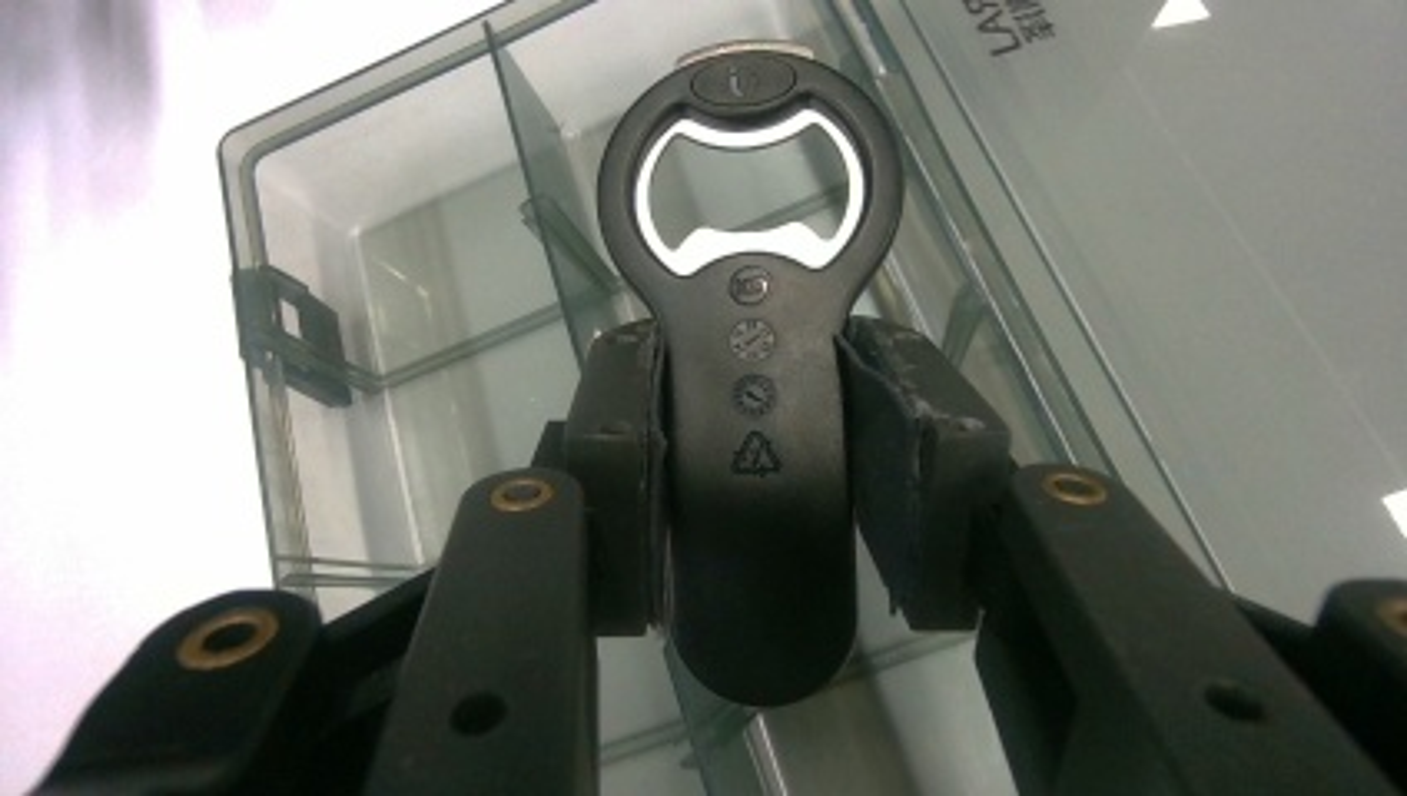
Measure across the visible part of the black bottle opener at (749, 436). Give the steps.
Actual size ≈ 8.4 cm
Edge pixels: (749, 48), (749, 701)
Apparent size = 701 − 48 = 653 px
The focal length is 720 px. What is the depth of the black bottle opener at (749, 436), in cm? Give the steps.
Depth = focal length × actual size / apparent size = 720 × 8.4 / 653 = 9.3 cm
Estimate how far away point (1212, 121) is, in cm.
15.0
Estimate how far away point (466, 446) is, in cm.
17.0
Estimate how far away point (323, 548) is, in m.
0.17
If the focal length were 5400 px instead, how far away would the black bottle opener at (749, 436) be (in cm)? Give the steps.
Depth = focal length × actual size / apparent size = 5400 × 8.4 / 653 = 69.5 cm
